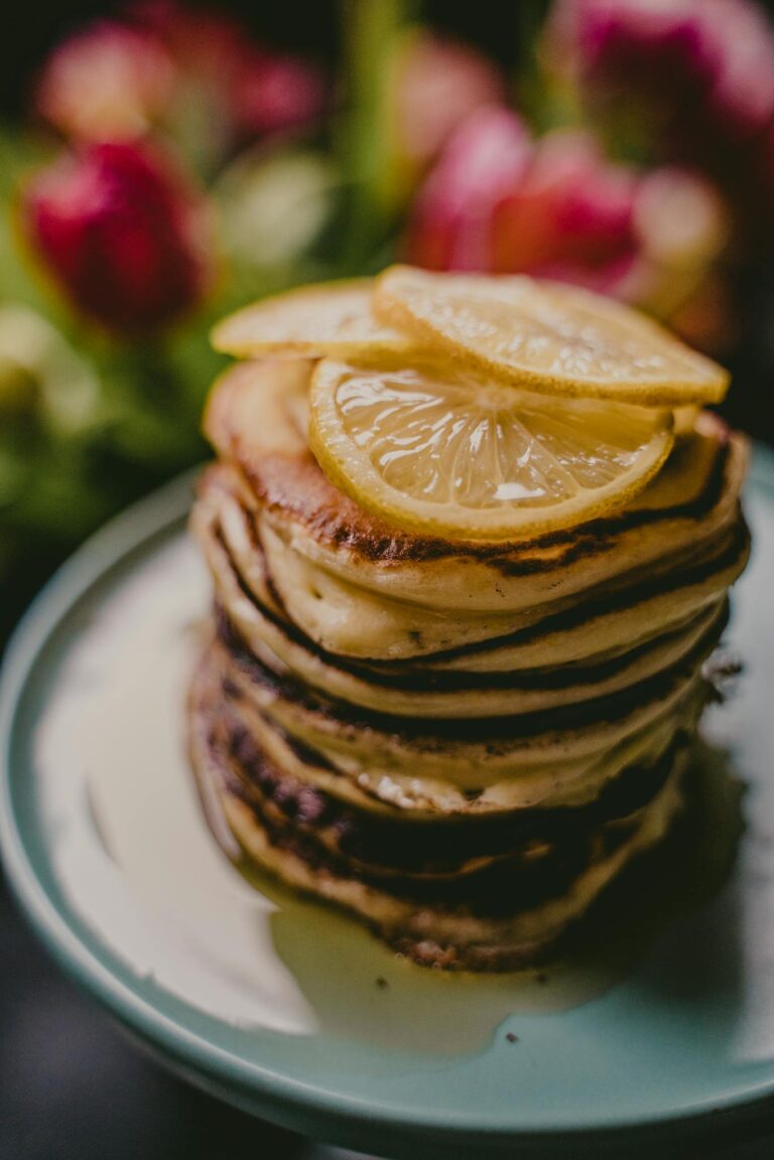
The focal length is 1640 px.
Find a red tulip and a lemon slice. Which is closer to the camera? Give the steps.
Red tulip: pixel (121, 236), depth: about 36.2 cm
Lemon slice: pixel (477, 450), depth: about 26.7 cm
Compare the depths: 26.7 < 36.2
Closer: lemon slice
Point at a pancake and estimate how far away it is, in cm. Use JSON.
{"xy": [449, 684], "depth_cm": 26.6}
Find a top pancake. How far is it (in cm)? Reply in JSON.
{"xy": [441, 564], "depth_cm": 26.0}
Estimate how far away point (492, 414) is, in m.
0.274
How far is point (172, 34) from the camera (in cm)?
49.6
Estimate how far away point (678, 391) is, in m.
0.271
